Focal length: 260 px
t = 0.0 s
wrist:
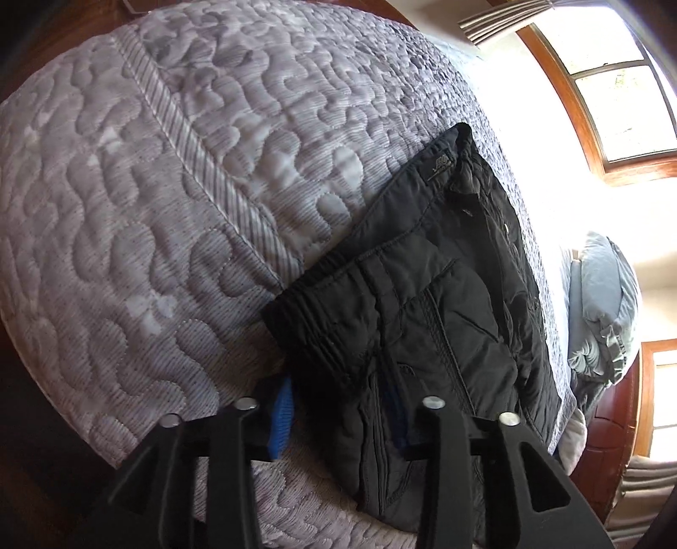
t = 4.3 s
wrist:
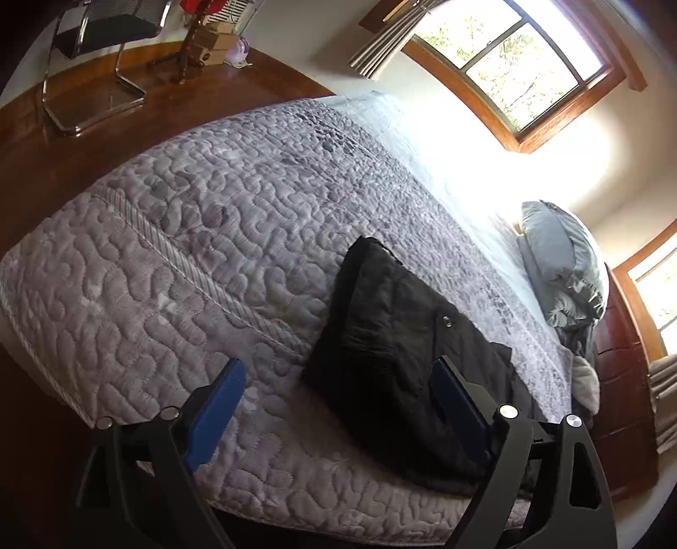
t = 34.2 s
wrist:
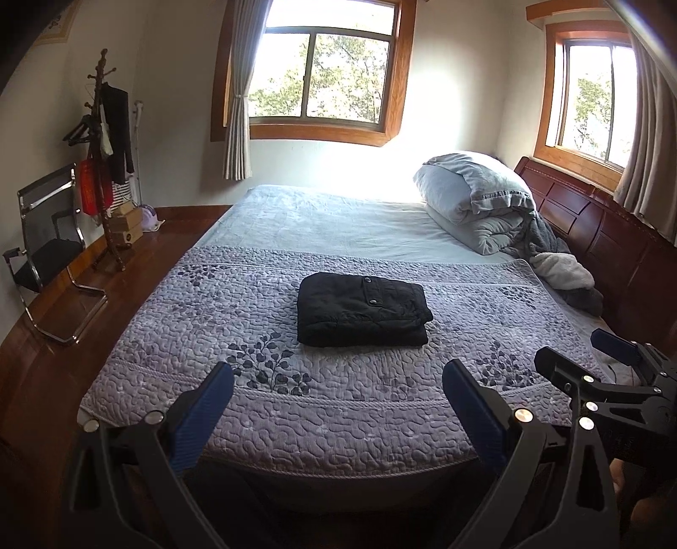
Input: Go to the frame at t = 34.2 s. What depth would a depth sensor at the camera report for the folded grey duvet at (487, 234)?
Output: ~45 in
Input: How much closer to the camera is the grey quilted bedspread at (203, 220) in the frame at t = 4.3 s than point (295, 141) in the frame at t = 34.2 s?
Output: 69 in
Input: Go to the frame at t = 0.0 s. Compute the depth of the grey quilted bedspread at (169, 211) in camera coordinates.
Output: ~4 in
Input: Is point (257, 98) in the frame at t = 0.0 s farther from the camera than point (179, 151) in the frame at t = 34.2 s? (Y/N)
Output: N
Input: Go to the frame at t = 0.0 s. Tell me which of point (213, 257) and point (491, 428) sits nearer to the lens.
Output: point (491, 428)
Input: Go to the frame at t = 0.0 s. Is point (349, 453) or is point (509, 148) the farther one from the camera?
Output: point (509, 148)
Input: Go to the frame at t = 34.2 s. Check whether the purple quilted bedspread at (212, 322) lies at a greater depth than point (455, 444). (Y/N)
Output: Y
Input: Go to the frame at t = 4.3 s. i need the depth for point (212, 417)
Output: ~3 in
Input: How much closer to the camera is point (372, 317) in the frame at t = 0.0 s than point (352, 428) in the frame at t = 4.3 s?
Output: 2 in
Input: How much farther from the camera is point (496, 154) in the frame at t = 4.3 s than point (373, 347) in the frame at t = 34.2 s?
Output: 38 in
